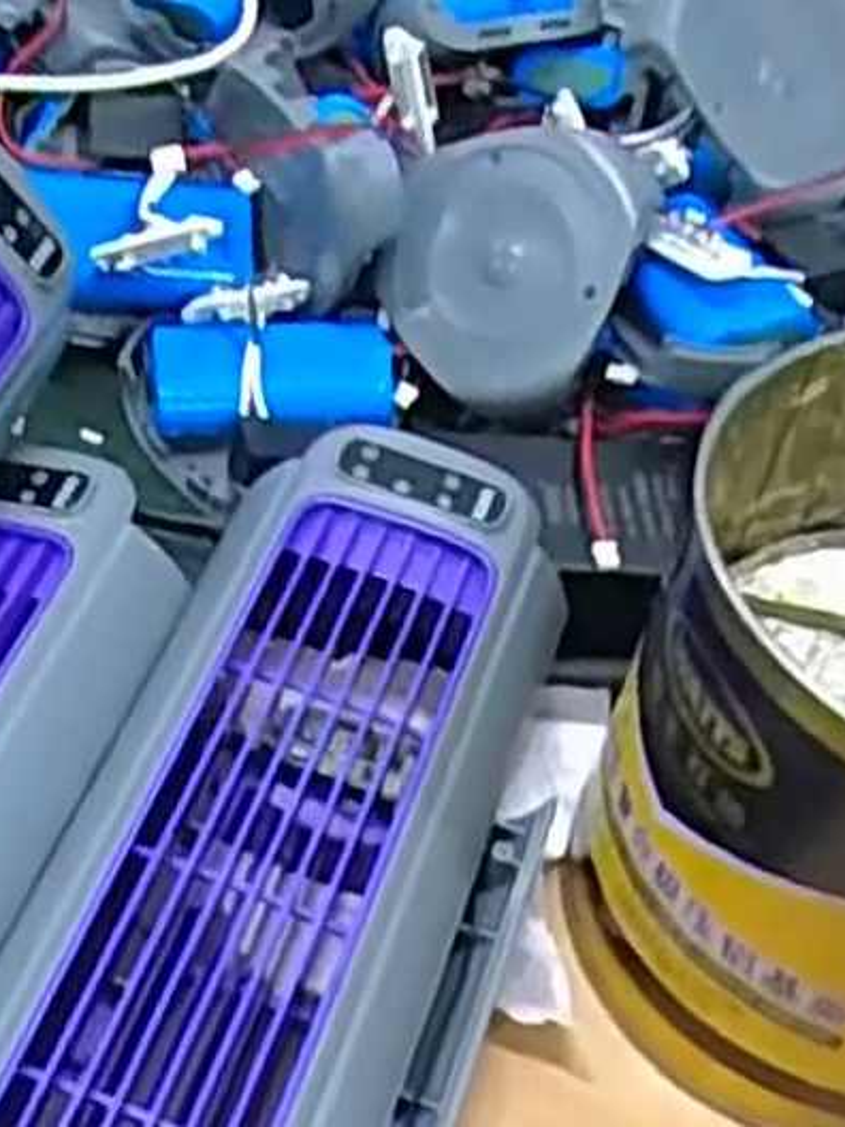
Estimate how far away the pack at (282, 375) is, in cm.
46.2
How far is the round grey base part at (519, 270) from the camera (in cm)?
46.2
